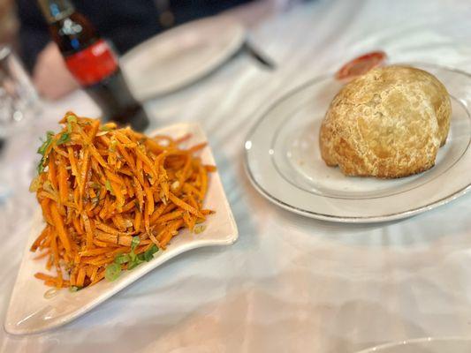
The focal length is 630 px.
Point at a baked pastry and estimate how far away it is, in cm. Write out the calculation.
Location: (386, 123)
Edges: (321, 153), (449, 96)
Apparent size = √((449 - 321)² + (153 - 96)²) = 140 px
Actual size ≈ 11.6 cm
Distance = focal length · actual size / apparent size = 630 · 11.6 / 140 = 52.2 cm
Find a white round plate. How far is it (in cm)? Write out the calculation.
Location: (181, 56)
Edges: (127, 80), (242, 26)
Apparent size = √((242 - 127)² + (80 - 26)²) = 127 px
Actual size ≈ 18.5 cm
Distance = focal length · actual size / apparent size = 630 · 18.5 / 127 = 91.8 cm
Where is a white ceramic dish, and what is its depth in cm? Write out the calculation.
Location: (87, 298)
Edges: (4, 326), (224, 191)
Apparent size = √((224 - 4)² + (326 - 191)²) = 258 px
Actual size ≈ 21.6 cm
Distance = focal length · actual size / apparent size = 630 · 21.6 / 258 = 52.7 cm
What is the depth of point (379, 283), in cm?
47.9
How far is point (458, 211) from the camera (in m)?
0.507
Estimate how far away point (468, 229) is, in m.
0.493
